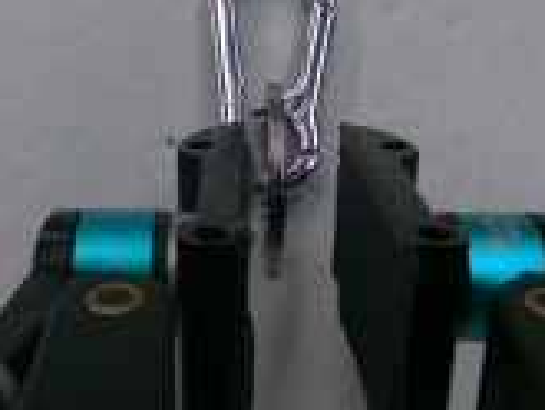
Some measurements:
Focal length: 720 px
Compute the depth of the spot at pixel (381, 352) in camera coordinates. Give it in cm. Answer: 8.3 centimeters
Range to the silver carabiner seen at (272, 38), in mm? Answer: 131 millimeters
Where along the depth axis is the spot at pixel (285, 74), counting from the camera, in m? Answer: 0.129 meters
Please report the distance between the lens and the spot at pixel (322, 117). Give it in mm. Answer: 125 millimeters
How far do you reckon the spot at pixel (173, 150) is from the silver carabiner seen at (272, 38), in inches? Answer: 1.1 inches
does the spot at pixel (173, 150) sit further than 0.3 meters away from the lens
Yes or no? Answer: no
